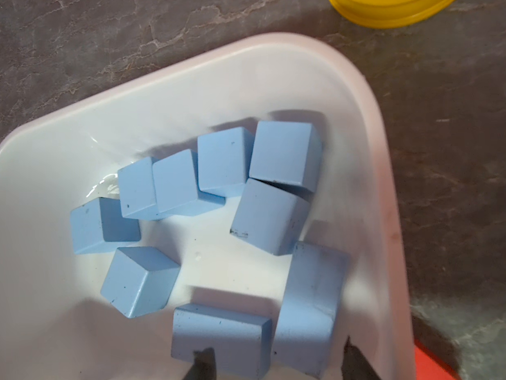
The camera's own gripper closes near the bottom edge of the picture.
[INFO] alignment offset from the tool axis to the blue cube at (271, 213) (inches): 0 left, 1 up
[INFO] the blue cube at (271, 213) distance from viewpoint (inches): 5
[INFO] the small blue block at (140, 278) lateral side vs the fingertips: left
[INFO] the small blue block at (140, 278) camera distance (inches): 6
